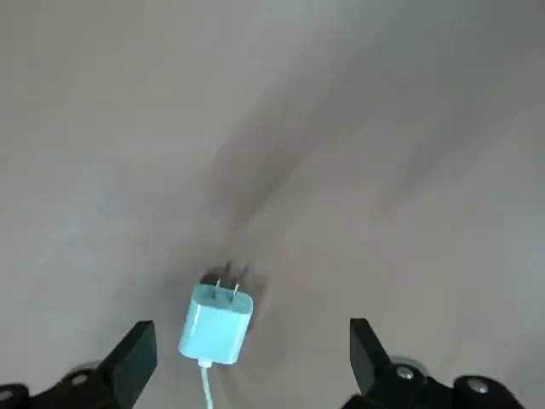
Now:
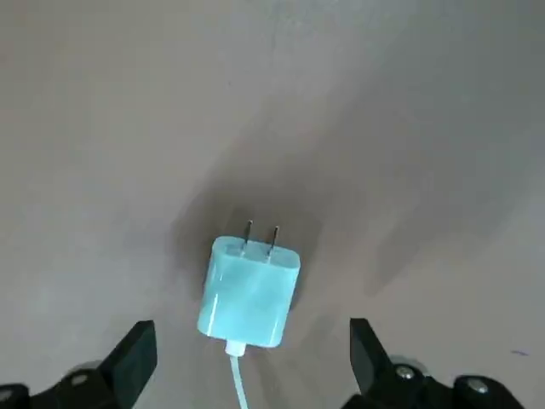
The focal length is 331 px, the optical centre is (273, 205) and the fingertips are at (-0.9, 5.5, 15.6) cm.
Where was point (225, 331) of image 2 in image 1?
[198, 354]
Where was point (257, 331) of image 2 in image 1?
[220, 353]
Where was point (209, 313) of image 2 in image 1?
[187, 338]
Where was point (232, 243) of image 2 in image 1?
[206, 292]
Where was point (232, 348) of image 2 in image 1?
[202, 365]
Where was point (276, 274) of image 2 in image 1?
[234, 318]
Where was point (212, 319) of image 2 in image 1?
[190, 346]
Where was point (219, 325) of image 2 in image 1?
[194, 348]
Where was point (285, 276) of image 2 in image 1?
[241, 319]
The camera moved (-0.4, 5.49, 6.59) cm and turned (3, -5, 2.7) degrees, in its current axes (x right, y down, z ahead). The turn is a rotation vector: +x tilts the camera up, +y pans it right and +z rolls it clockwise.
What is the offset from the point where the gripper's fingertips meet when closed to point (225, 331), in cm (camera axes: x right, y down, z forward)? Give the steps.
Same point in image 1: (198, 354)
Lens distortion: small
Without the rotation = (198, 354) rotated by (-3, 5, -2.7) degrees = (234, 376)
Shift in y = 376 - 331 = 45 px
Pixels from centre = 376 - 205 = 171 px
Depth = (focal length * move down - pixels from centre * move ahead) / shift = (331 * 5.49 - 171 * 6.59) / 45 = (1817.19 - 1126.89) / 45 = 690.3 / 45 = 15.3 cm
Right of the camera = (x - centre x) * depth / focal length = (225 - 273) * 15.3 / 331 = -2.2 cm
Down from the camera = (y - centre y) * depth / focal length = (331 - 205) * 15.3 / 331 = 5.8 cm
From the fingertips = (right, down, depth) - fingertips = (-2.2, 5.8, 15.3) - (-0.9, 5.5, 15.6) = (-1.3, 0.3, -0.3) cm
Between the fingers? yes
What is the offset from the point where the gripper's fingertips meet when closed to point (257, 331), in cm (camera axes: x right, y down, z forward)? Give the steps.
Same point in image 1: (220, 353)
Lens distortion: small
Without the rotation = (220, 353) rotated by (-3, 5, -2.7) degrees = (256, 375)
Shift in y = 375 - 331 = 44 px
Pixels from centre = 375 - 205 = 170 px
Depth = (focal length * move down - pixels from centre * move ahead) / shift = (331 * 5.49 - 170 * 6.59) / 44 = (1817.19 - 1120.3) / 44 = 696.89 / 44 = 15.8 cm
Right of the camera = (x - centre x) * depth / focal length = (257 - 273) * 15.8 / 331 = -0.8 cm
Down from the camera = (y - centre y) * depth / focal length = (331 - 205) * 15.8 / 331 = 6.0 cm
From the fingertips = (right, down, depth) - fingertips = (-0.8, 6.0, 15.8) - (-0.9, 5.5, 15.6) = (0.1, 0.5, 0.2) cm
Between the fingers? yes
